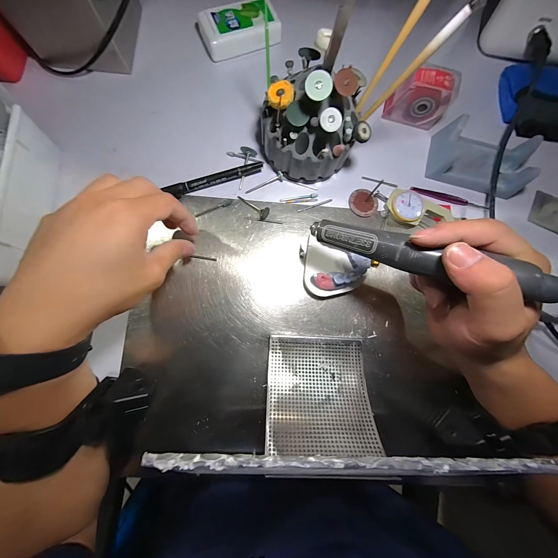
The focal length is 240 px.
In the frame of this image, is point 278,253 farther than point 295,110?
Yes

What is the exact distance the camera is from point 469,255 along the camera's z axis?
0.143m

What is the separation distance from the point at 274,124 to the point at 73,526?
15.55 inches

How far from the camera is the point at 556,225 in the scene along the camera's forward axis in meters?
0.300

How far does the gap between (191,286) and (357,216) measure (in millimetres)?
203

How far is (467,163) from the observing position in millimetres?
293

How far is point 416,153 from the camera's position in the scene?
0.303 meters

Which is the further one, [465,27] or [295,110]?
[465,27]

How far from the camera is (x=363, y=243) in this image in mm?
184

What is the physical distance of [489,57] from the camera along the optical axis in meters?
0.319

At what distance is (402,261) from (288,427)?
0.167m

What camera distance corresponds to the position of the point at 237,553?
0.557ft

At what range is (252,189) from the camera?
279 mm

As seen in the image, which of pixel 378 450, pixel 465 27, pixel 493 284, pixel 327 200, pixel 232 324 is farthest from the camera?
pixel 465 27

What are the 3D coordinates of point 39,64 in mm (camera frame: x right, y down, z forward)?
(-285, -254, 284)

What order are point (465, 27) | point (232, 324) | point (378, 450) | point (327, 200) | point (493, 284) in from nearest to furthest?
1. point (493, 284)
2. point (378, 450)
3. point (232, 324)
4. point (327, 200)
5. point (465, 27)

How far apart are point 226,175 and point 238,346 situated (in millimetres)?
187

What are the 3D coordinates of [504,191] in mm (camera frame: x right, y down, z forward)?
(269, -105, 285)

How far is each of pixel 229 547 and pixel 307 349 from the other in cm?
15.6

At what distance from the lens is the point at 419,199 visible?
0.276 m

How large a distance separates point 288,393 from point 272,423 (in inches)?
1.16

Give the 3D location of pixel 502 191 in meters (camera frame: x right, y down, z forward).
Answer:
(0.267, -0.104, 0.286)

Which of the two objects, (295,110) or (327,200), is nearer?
(295,110)
